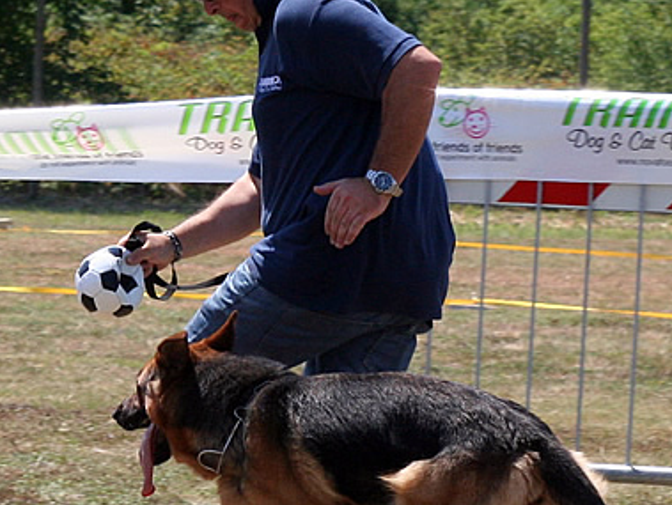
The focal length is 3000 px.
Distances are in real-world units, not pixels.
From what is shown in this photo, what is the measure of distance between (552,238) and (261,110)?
68.4ft

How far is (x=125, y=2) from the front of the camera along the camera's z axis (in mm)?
40611

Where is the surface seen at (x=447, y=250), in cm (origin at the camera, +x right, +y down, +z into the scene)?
(31, 0, 838)

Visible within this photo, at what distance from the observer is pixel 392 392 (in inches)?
303

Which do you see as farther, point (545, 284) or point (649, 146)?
point (545, 284)

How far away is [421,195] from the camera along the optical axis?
821cm

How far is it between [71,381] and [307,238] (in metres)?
7.54

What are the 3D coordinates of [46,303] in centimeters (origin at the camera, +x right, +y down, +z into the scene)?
(-193, 34, 2010)

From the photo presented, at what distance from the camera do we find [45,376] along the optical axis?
15.7 meters

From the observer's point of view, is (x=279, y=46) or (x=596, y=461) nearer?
(x=279, y=46)

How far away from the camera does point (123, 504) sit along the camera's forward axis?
36.4ft

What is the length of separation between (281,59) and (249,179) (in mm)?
1304

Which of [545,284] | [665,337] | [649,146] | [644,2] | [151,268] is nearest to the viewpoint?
[151,268]

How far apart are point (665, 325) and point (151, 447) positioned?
11953mm

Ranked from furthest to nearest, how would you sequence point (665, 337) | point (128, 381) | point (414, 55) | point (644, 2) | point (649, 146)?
point (644, 2) → point (665, 337) → point (128, 381) → point (649, 146) → point (414, 55)

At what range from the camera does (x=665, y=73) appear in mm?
35176

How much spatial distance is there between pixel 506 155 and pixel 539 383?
5036 millimetres

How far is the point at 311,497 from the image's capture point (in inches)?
305

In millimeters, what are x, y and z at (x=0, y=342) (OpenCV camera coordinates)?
(-1951, 526, 17483)

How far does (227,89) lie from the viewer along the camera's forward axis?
37254 millimetres

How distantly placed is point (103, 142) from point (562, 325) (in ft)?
18.8

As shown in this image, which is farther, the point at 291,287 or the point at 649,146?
the point at 649,146

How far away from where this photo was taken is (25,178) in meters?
14.8
